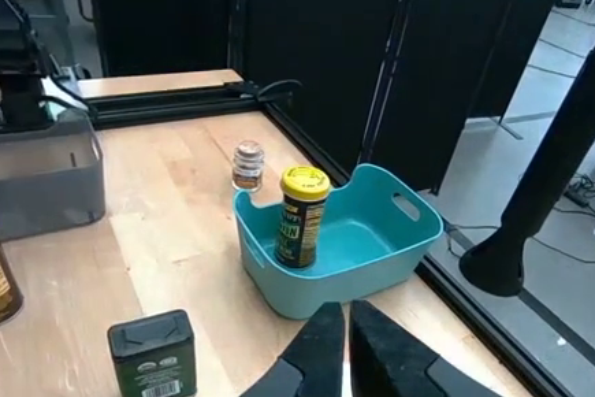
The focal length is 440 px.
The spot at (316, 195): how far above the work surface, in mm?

102

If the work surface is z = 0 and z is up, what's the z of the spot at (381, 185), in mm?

59

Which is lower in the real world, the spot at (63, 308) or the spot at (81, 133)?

spot at (63, 308)

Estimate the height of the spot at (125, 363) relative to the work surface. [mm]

73

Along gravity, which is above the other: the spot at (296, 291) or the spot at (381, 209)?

spot at (296, 291)

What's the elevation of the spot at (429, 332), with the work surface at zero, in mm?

0

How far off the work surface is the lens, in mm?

351

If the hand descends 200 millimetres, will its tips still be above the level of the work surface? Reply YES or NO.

YES.

